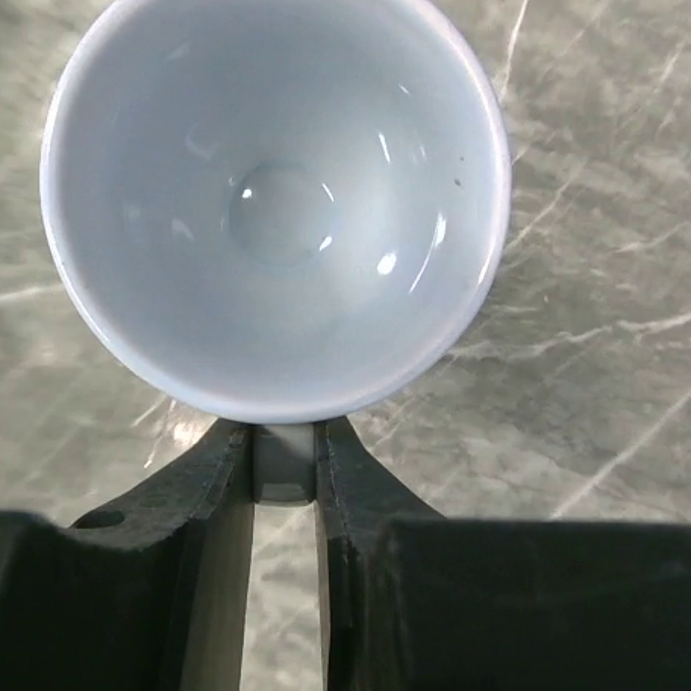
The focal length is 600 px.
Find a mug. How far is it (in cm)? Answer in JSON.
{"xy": [281, 205], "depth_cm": 15.7}
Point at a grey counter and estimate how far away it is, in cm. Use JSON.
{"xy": [629, 281], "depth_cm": 25.1}
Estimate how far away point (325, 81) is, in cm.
13.0
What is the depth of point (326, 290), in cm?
14.5
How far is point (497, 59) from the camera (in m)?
0.252
